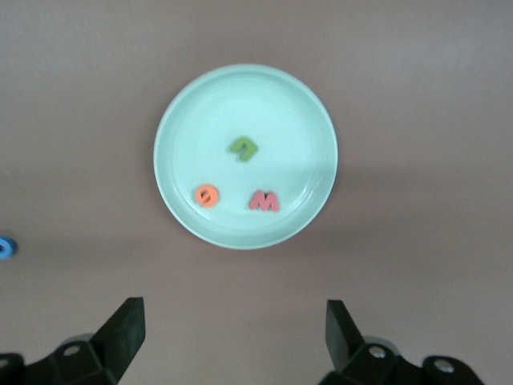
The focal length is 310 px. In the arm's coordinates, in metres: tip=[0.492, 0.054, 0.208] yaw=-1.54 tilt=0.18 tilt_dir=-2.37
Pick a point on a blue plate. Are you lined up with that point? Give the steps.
Blue plate: at (257, 103)
Spot straight below the gripper: (226, 202)
Offset right in the picture: about 0.037 m
Offset up in the picture: about 0.111 m
Picture right, in the arm's axes = (cos(yaw), sin(yaw)) = (cos(-1.54), sin(-1.54)) = (0.031, -1.000)
Picture up, in the arm's axes = (-sin(yaw), cos(yaw)) = (1.000, 0.031)
Move = offset right * picture right + offset up * picture up = 0.037 * (0.031, -1.000) + 0.111 * (1.000, 0.031) = (0.112, -0.034) m
Target = tip + move = (0.492, 0.054) + (0.112, -0.034) = (0.604, 0.020) m
Distance to move = sqrt(0.112^2 + (-0.034)^2) = 0.117 m
Lined up (within 0.02 m)? 0.117 >= 0.02, so no
